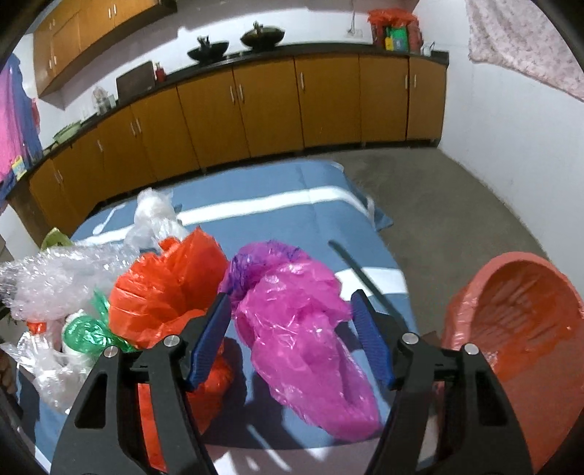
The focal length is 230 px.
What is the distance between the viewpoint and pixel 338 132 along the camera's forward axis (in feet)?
4.600

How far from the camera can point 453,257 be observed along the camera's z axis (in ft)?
2.472

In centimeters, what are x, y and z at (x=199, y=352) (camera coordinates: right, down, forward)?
(-3.4, 4.2, 7.0)

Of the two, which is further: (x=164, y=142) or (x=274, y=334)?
(x=164, y=142)

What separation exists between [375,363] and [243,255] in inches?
3.62

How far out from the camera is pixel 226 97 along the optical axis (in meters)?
1.155

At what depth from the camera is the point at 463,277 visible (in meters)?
0.677

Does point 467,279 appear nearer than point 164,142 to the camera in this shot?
Yes

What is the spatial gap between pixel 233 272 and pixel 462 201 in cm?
134.2

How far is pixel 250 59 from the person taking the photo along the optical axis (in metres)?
1.007

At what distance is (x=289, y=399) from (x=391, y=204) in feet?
3.658

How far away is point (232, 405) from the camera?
11.2cm

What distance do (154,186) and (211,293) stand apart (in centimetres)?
178.7

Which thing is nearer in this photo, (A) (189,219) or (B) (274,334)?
(B) (274,334)

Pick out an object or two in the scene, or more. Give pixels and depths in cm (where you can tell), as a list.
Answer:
- table [321, 216]: 23.4 cm
- floor [456, 205]: 97.6 cm
- pink plastic bag [303, 329]: 9.5 cm
- orange bin [518, 329]
- green bag [88, 333]
- orange bag [168, 289]: 12.6 cm

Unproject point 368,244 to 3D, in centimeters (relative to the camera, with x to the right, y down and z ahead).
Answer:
(7.1, 0.7, 20.1)

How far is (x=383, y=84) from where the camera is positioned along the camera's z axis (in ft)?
3.790

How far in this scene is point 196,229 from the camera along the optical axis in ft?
0.471
